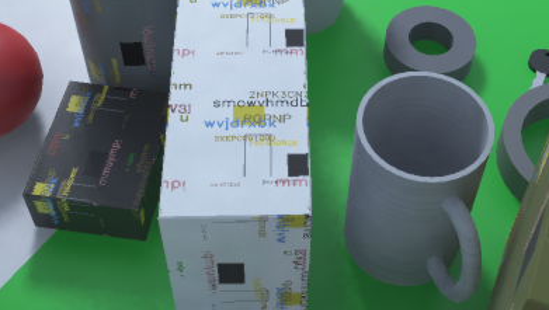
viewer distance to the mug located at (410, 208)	0.455 m
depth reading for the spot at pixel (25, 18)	0.648 m
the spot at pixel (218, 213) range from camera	0.372 m
